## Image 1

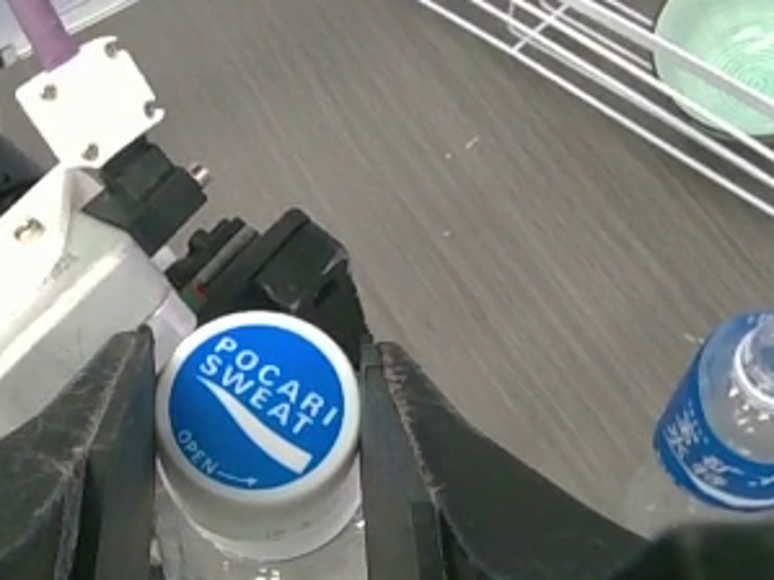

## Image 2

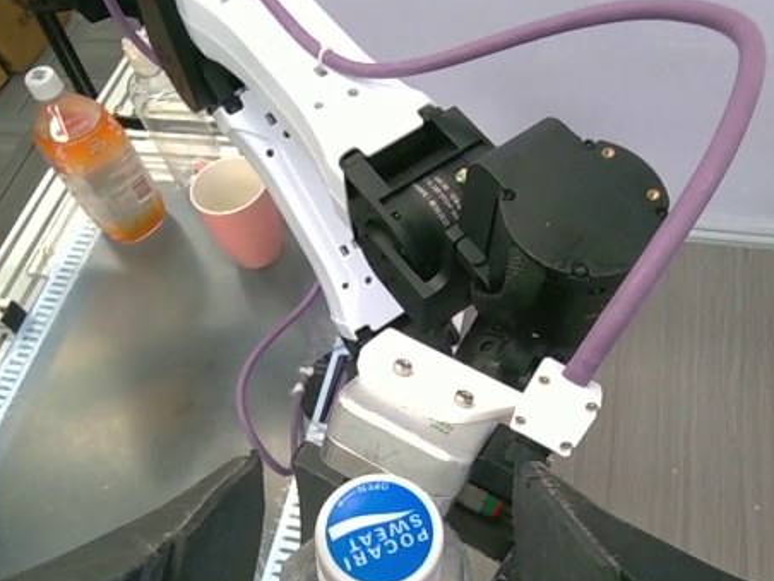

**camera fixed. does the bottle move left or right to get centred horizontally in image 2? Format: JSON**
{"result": "right"}

